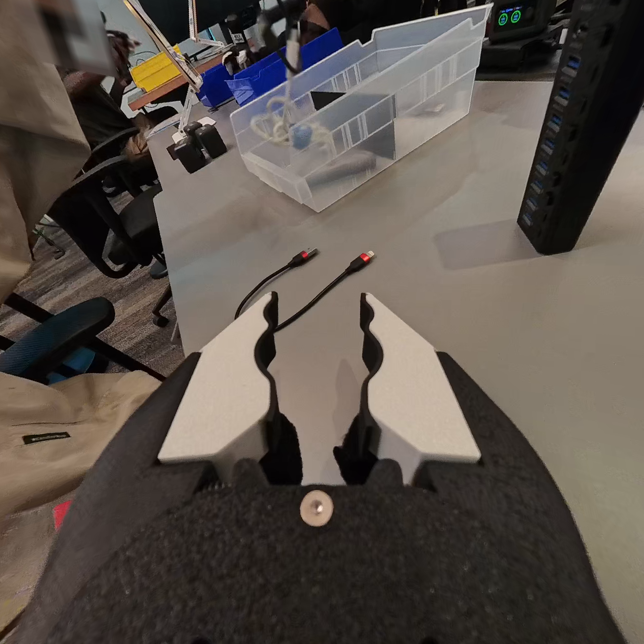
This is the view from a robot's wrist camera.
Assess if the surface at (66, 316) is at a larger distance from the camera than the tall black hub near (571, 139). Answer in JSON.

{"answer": true}

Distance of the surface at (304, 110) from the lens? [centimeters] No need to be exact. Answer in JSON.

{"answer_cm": 45}

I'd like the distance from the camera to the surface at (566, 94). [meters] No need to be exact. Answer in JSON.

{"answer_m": 0.16}

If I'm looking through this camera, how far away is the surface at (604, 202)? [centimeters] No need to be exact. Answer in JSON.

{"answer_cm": 22}

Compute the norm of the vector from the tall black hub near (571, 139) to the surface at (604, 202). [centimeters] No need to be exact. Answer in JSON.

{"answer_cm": 11}

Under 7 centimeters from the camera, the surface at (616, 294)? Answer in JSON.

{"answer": false}

